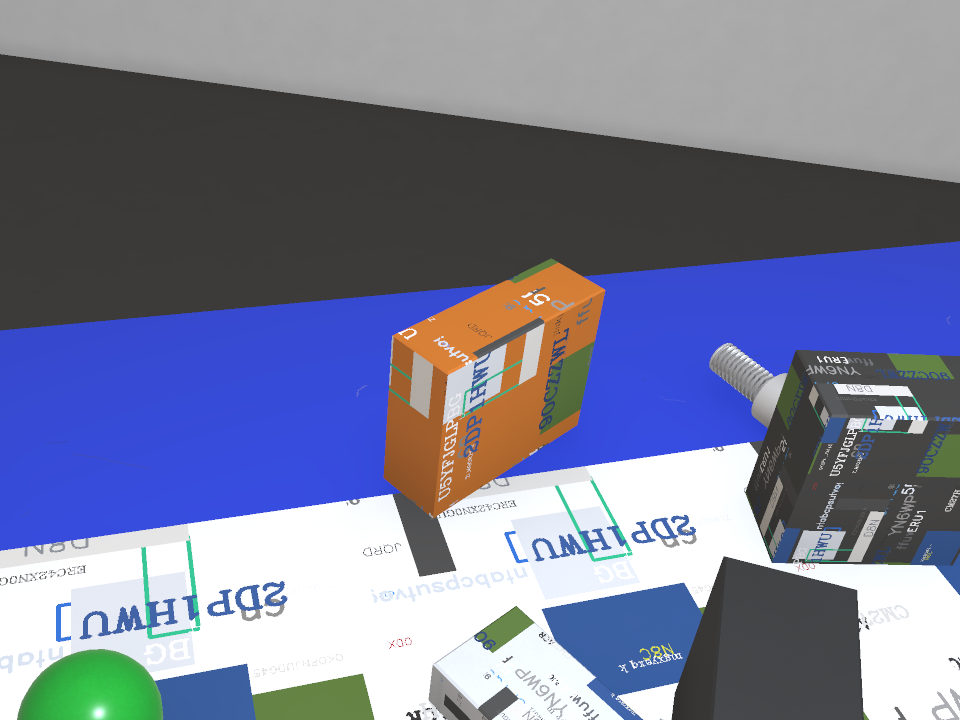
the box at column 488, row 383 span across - 4 in
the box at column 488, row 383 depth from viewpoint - 15 in
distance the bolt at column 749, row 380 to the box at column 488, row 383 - 6 in
